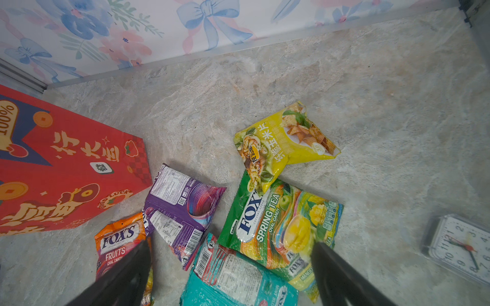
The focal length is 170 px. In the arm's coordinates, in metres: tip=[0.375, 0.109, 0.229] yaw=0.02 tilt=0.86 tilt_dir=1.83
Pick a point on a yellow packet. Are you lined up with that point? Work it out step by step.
Yellow packet: at (283, 143)
Where the gripper would land, going straight down: (262, 231)
Offset right in the image ≈ 0.044 m
Offset up in the image ≈ 0.124 m
Image right, in the arm's axes = (cos(yaw), sin(yaw)) = (cos(0.02), sin(0.02)) = (1.000, 0.020)
Image up, in the arm's axes = (-sin(yaw), cos(yaw)) = (-0.020, 1.000)
Move = offset right × image right + offset up × image up = 0.044 × (1.000, 0.020) + 0.124 × (-0.020, 1.000) = (0.042, 0.125) m
Target = tip + move = (0.375, 0.109) + (0.042, 0.125) = (0.417, 0.234) m
Length of the move = √(0.042² + 0.125²) = 0.132 m
Lined up (within 0.02 m)? 0.132 ≥ 0.02, so no
